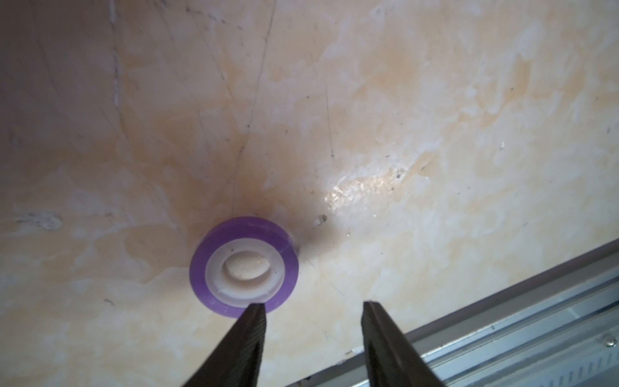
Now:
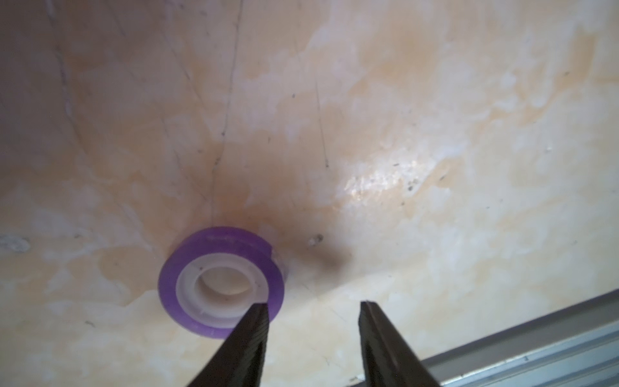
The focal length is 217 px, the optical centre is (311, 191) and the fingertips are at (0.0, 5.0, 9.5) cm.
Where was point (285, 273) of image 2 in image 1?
[298, 254]
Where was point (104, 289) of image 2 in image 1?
[127, 266]
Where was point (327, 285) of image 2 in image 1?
[329, 261]
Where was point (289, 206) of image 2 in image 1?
[300, 190]
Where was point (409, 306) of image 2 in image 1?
[397, 280]
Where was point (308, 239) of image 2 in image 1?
[314, 219]
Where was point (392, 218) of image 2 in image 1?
[384, 202]
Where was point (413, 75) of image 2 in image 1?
[401, 85]
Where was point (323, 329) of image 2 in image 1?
[324, 303]
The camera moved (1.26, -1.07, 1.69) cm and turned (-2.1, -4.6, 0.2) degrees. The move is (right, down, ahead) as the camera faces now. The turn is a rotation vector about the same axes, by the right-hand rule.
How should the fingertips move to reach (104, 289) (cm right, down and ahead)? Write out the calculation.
Match in image 1: (127, 266)
Lens distortion: small
Without the rotation = (127, 266) rotated by (2.1, 4.6, -0.2) degrees = (157, 254)
Shift in x = 157 - 104 = 53 px
Pixels from centre = 157 - 311 = -154 px
Depth = (focal length * move right - pixels from centre * move ahead) / shift = (217 * 1.26 - (-154) * 1.69) / 53 = (273.42 - (-260.26)) / 53 = 533.68 / 53 = 10.1 cm
Right of the camera ~ -9.7 cm
Down from the camera ~ 4.3 cm
Offset = (right, down, depth) - fingertips = (-9.7, 4.3, 10.1) - (0.0, 5.0, 9.5) = (-9.7, -0.7, 0.6) cm
Between the fingers? no
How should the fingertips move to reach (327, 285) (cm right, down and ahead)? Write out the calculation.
Match in image 1: (329, 261)
Lens distortion: small
Without the rotation = (329, 261) rotated by (2.1, 4.6, -0.2) degrees = (347, 253)
Shift in y = 253 - 285 = -32 px
Pixels from centre = 253 - 191 = 62 px
Depth = (focal length * move down - pixels from centre * move ahead) / shift = (217 * (-1.07) - 62 * 1.69) / (-32) = (-232.19 - 104.78) / (-32) = -336.97 / (-32) = 10.5 cm
Right of the camera ~ 0.8 cm
Down from the camera ~ 4.3 cm
Offset = (right, down, depth) - fingertips = (0.8, 4.3, 10.5) - (0.0, 5.0, 9.5) = (0.8, -0.7, 1.0) cm
Between the fingers? maybe
